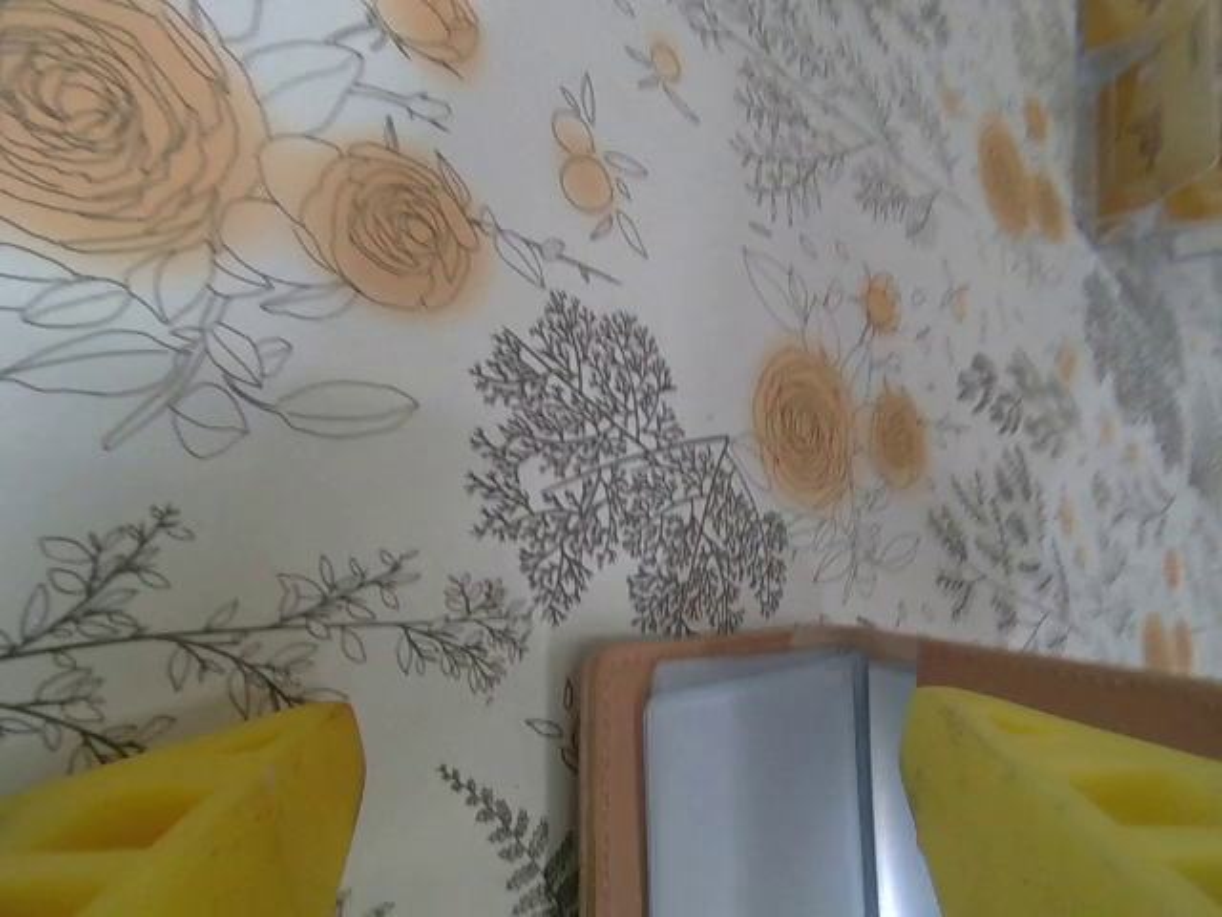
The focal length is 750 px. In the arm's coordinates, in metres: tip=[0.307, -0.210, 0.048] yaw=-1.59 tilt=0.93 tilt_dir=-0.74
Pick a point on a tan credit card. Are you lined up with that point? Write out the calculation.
Tan credit card: pixel (1156, 134)
Where the gripper would land, going straight down: (493, 708)
Offset right in the picture ≈ 0.301 m
Offset up in the picture ≈ 0.212 m
Picture right, in the arm's axes = (cos(yaw), sin(yaw)) = (cos(-1.59), sin(-1.59)) = (-0.019, -1.000)
Picture up, in the arm's axes = (-sin(yaw), cos(yaw)) = (1.000, -0.019)
Move = offset right * picture right + offset up * picture up = 0.301 * (-0.019, -1.000) + 0.212 * (1.000, -0.019) = (0.206, -0.305) m
New position = tip + move = (0.307, -0.210) + (0.206, -0.305) = (0.513, -0.515) m
Length of the move = sqrt(0.206^2 + (-0.305)^2) = 0.368 m
Lined up (within 0.02 m)? 0.368 >= 0.02, so no
